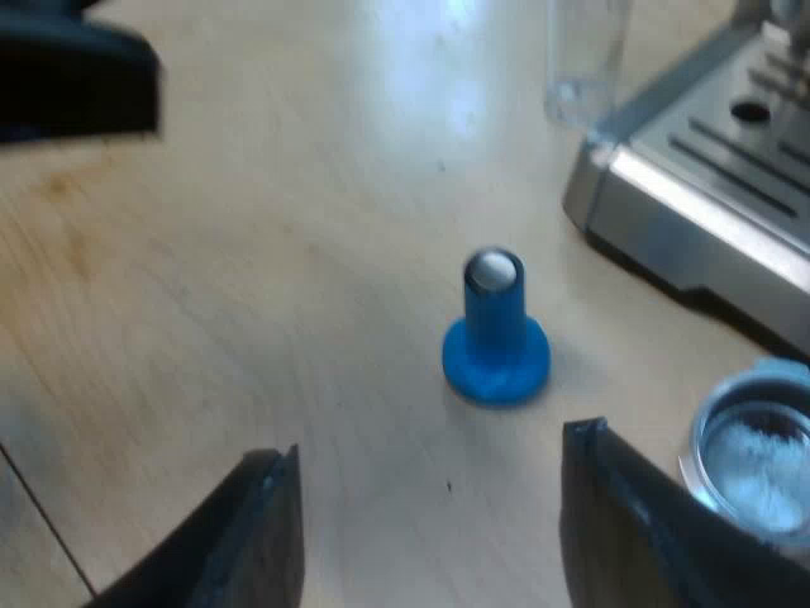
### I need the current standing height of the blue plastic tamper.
2.8 in

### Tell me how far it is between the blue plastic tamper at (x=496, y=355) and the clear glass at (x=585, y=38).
7.3 in

